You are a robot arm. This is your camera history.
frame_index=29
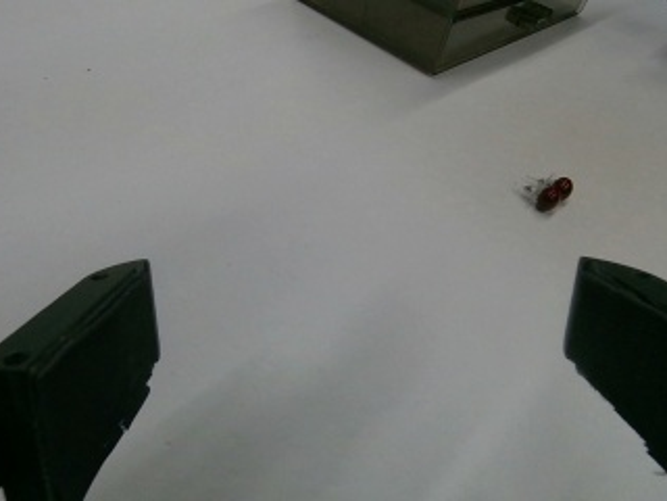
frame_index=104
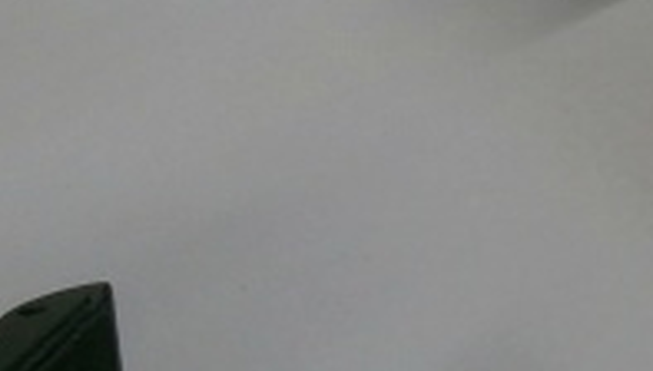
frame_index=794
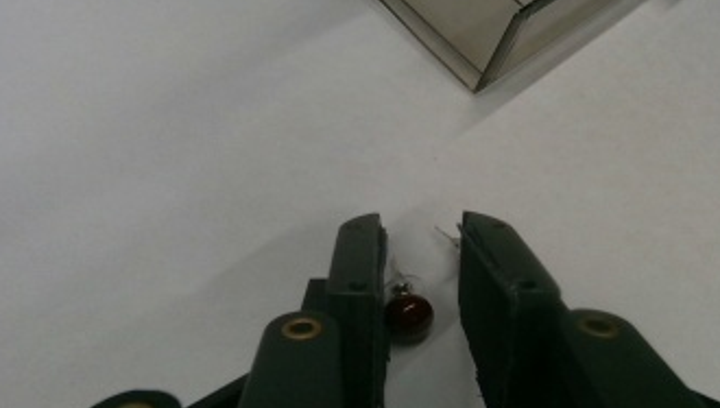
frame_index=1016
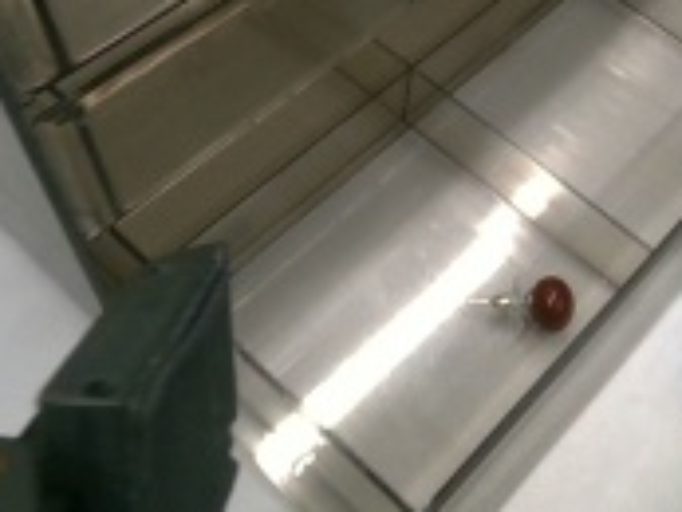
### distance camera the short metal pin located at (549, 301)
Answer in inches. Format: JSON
{"result_in": 6.8}

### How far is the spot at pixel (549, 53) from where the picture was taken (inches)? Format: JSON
{"result_in": 8.4}

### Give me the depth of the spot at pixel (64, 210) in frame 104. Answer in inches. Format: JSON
{"result_in": 6.8}

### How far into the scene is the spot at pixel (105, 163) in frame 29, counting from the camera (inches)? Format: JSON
{"result_in": 7.1}

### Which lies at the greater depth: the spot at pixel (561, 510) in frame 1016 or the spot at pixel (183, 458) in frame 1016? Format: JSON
{"result": "spot at pixel (561, 510) in frame 1016"}

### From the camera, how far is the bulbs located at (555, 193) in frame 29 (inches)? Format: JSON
{"result_in": 8.2}

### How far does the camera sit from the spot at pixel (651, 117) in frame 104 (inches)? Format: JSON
{"result_in": 8.8}

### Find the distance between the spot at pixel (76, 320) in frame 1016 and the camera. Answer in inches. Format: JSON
{"result_in": 6.9}

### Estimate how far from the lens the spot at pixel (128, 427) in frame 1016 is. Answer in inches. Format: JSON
{"result_in": 2.7}

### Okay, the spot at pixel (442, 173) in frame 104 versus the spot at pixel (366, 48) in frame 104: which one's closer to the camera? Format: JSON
{"result": "spot at pixel (442, 173) in frame 104"}

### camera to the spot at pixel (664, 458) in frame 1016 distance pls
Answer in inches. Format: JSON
{"result_in": 6.3}

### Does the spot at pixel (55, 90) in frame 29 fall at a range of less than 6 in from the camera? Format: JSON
{"result": false}

